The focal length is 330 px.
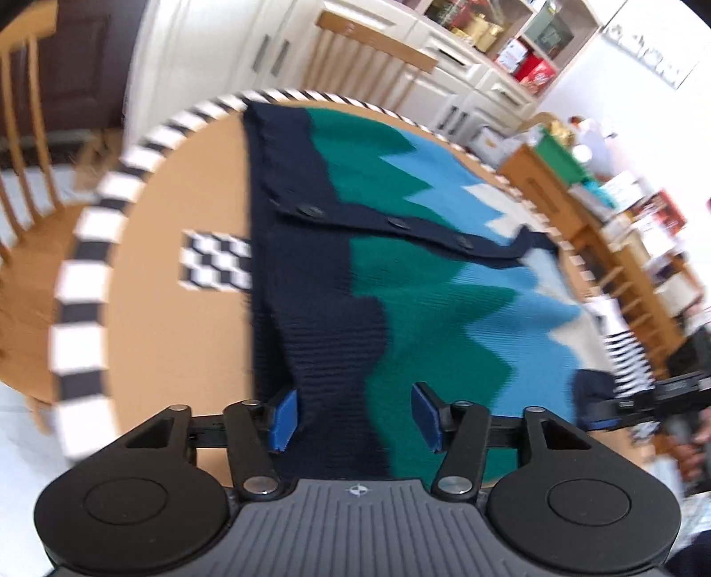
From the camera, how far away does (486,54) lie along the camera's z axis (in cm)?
107.5

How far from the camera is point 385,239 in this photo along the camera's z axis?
1.043ft

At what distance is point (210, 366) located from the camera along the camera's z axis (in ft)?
0.569

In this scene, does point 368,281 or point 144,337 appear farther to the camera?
point 368,281

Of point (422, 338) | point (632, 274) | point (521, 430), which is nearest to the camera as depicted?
point (521, 430)

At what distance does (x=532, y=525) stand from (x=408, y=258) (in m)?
0.287

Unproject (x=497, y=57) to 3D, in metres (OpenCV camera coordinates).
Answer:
(0.584, -1.121, 1.049)

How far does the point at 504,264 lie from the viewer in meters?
0.424

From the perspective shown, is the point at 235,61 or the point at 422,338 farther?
the point at 235,61

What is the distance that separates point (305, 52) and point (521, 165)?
2.870ft

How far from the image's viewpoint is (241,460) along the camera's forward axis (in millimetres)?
69

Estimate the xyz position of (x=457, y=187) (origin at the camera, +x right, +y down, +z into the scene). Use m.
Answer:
(0.149, -0.202, 0.492)

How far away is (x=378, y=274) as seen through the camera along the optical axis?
285mm

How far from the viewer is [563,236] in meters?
0.972

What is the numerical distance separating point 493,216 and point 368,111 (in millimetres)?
292

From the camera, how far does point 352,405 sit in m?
0.204

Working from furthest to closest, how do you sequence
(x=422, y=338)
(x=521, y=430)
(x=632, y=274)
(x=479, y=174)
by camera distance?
(x=632, y=274)
(x=479, y=174)
(x=422, y=338)
(x=521, y=430)

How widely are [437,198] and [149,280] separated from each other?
0.371 m

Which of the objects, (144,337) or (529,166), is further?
(529,166)

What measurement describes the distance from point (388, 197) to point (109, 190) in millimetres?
290

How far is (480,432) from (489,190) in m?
0.588

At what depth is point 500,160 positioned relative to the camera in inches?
46.82

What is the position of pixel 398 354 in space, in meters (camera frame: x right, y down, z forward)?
(0.025, 0.030, 0.241)
